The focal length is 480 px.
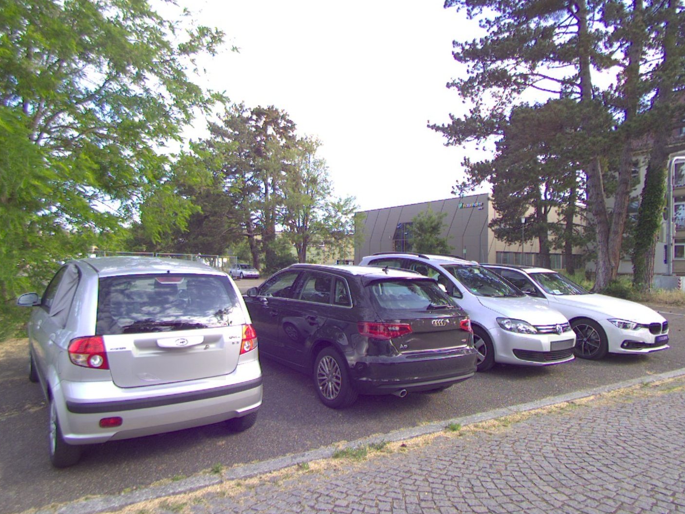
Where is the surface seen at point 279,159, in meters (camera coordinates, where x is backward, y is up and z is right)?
(-48.11, 9.48, -6.39)

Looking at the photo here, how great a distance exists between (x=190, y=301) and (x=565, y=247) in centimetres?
4876

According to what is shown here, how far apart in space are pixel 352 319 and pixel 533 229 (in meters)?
42.8

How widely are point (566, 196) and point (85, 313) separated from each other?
44875 mm

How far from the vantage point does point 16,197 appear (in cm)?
624

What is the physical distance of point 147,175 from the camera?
803cm

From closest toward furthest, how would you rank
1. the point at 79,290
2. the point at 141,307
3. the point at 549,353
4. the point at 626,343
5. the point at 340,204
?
the point at 79,290 < the point at 141,307 < the point at 549,353 < the point at 626,343 < the point at 340,204

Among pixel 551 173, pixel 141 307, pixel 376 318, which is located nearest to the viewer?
pixel 141 307

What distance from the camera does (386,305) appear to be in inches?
186

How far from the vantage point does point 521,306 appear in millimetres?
6949

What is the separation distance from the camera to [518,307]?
6929 millimetres

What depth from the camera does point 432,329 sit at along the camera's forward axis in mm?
4943

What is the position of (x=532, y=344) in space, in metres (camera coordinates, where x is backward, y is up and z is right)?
(-6.60, -1.12, 2.53)

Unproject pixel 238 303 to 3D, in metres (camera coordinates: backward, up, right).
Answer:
(-3.95, -0.37, -0.87)

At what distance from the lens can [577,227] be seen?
44.6m

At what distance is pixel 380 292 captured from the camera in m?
4.79

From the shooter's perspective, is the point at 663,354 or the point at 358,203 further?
the point at 358,203

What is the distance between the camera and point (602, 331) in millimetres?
8019

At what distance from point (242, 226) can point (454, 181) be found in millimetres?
31169

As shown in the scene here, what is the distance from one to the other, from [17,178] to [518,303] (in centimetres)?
656

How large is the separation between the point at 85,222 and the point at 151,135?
238cm

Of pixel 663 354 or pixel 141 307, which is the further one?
pixel 663 354

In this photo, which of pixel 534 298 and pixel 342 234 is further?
pixel 342 234
